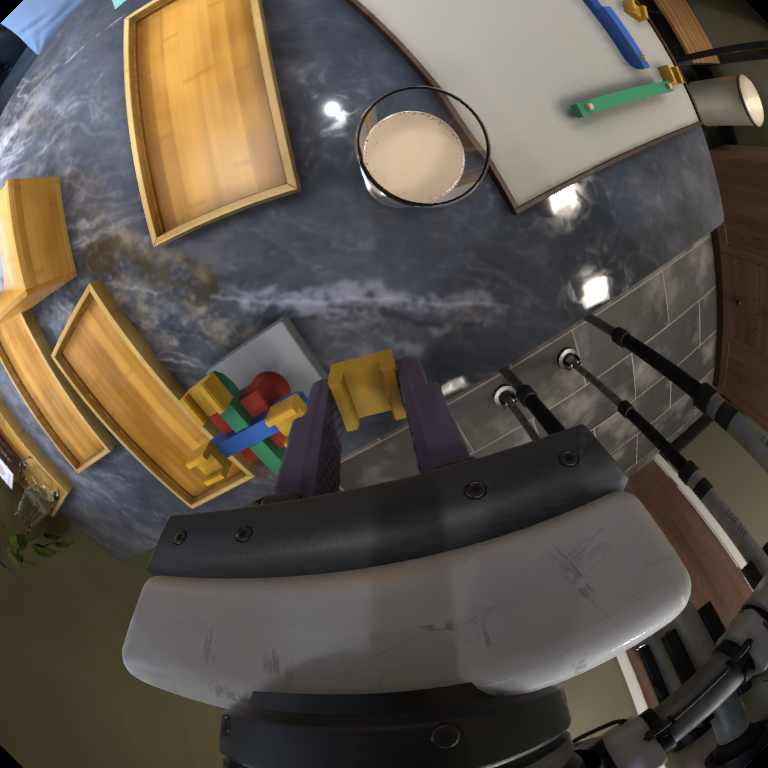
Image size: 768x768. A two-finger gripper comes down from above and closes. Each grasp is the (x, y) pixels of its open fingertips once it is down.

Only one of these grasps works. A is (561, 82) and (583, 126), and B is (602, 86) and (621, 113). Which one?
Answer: B

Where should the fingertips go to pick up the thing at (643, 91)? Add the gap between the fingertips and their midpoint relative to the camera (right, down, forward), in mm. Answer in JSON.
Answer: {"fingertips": [[614, 83], [628, 111]], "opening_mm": 37, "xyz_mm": [278, -335, 183]}

